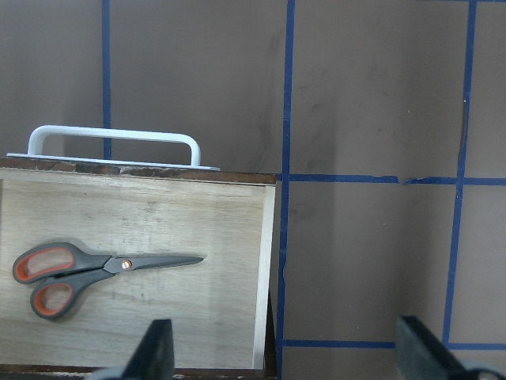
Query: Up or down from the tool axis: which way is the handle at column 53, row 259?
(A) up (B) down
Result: B
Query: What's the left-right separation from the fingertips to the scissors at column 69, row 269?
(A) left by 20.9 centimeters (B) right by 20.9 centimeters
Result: A
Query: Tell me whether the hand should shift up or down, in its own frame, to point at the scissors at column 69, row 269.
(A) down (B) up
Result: A
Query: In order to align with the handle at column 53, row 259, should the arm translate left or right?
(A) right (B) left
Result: B
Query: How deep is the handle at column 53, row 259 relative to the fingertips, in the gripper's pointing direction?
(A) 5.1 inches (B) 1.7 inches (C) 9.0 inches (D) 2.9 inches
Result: C
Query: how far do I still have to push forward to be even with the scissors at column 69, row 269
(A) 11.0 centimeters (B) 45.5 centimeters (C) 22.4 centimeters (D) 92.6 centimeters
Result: C
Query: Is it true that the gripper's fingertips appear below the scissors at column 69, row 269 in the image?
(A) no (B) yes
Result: B
